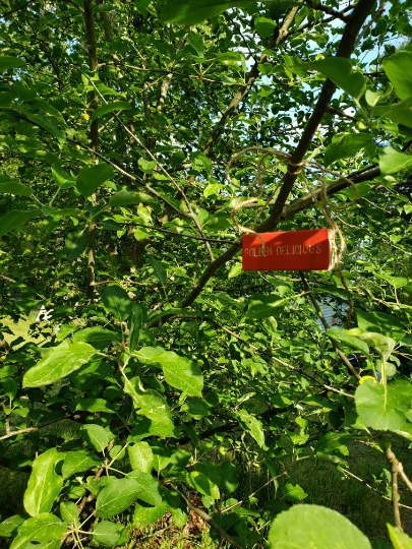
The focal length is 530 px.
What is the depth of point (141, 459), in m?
0.775
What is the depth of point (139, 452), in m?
0.778
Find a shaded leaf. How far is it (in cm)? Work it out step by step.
Position in the image: (314, 530)
Opposite edges: (271, 526), (365, 536)
Span in pixels = √((365 - 271)² + (536 - 526)²) = 95 px
True span ≈ 6.8 cm
Distance from the camera = focal length · true span / span in pixels = 530 · 6.8 / 95 = 37.9 cm
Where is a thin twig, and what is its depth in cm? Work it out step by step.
Position in the image: (395, 486)
Opposite edges: (390, 447), (400, 529)
Span in pixels = √((400 - 390)² + (529 - 447)²) = 83 px
True span ≈ 8.2 cm
Distance from the camera = focal length · true span / span in pixels = 530 · 8.2 / 83 = 52.4 cm
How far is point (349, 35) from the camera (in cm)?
53.4
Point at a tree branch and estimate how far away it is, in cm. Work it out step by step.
Position in the image: (327, 325)
Opposite edges: (299, 271), (357, 378)
Span in pixels = √((357 - 299)² + (378 - 271)²) = 122 px
True span ≈ 16.2 cm
Distance from the camera = focal length · true span / span in pixels = 530 · 16.2 / 122 = 70.4 cm
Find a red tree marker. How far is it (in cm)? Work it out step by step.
Position in the image: (288, 250)
Opposite edges: (242, 252), (333, 248)
Span in pixels = √((333 - 242)² + (252 - 248)²) = 91 px
True span ≈ 11.2 cm
Distance from the camera = focal length · true span / span in pixels = 530 · 11.2 / 91 = 65.2 cm
